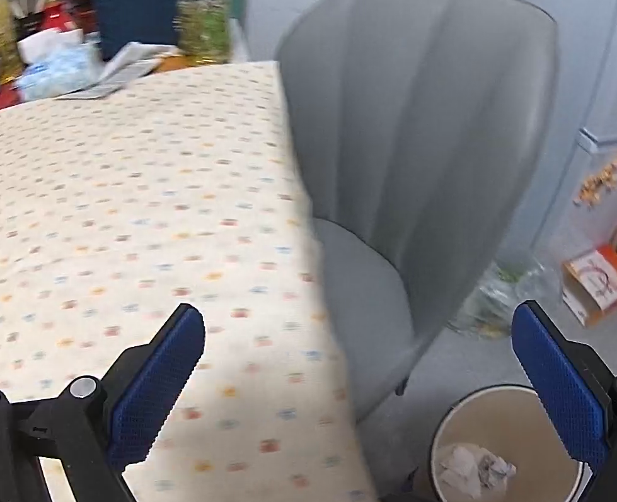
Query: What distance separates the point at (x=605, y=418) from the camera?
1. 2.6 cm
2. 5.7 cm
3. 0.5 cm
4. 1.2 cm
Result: 2. 5.7 cm
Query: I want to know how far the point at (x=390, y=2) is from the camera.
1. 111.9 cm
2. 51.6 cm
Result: 2. 51.6 cm
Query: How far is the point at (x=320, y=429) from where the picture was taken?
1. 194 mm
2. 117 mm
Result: 1. 194 mm
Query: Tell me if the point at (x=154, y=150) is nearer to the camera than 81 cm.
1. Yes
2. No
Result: 1. Yes
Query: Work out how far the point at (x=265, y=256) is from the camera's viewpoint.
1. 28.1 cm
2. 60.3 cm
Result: 1. 28.1 cm
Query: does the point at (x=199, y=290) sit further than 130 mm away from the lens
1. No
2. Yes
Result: 2. Yes
